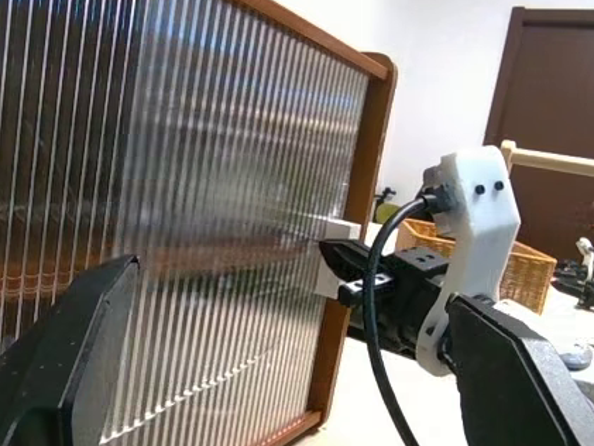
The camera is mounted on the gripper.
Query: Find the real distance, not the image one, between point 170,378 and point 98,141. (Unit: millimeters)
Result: 141 mm
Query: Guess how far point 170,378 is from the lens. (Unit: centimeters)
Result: 30.5 cm
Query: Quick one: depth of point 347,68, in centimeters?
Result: 39.9 cm
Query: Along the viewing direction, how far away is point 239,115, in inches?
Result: 12.2 in
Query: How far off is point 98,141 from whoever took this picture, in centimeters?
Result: 23.7 cm
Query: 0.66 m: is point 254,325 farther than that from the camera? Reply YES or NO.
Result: NO
